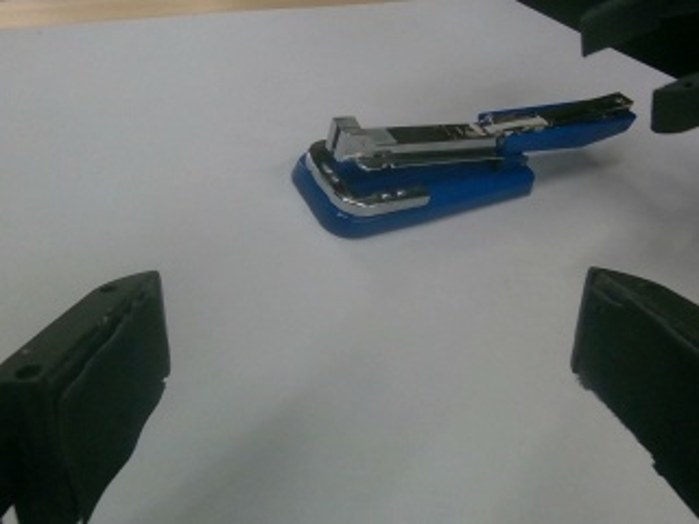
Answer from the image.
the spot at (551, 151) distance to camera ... 32.1cm
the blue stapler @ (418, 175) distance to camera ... 23.8cm
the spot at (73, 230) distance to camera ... 18.6cm
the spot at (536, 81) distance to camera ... 40.6cm
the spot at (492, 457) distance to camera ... 16.0cm
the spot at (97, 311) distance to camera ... 7.4cm
